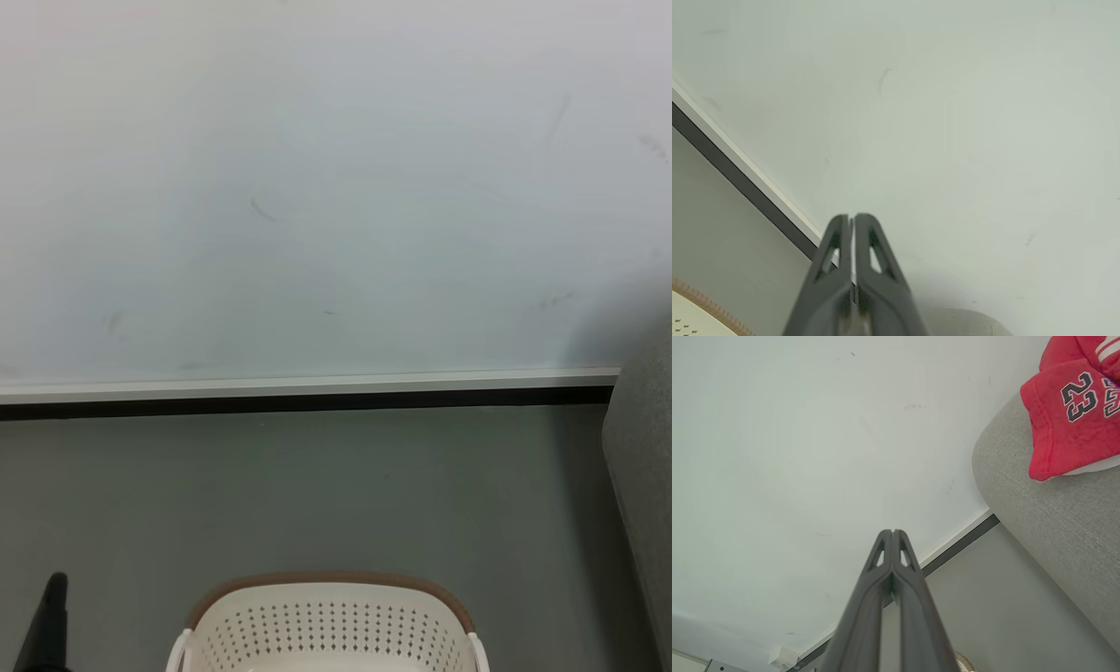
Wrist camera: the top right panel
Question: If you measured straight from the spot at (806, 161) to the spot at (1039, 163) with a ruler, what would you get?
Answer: 41.2 cm

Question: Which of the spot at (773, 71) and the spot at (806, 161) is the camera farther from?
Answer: The spot at (806, 161)

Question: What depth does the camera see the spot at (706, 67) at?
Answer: 58.8 cm

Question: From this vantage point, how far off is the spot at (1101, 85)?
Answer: 59.0 cm

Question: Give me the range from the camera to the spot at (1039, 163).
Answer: 66.5 cm

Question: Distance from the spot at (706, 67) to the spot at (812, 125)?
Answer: 20.0 cm

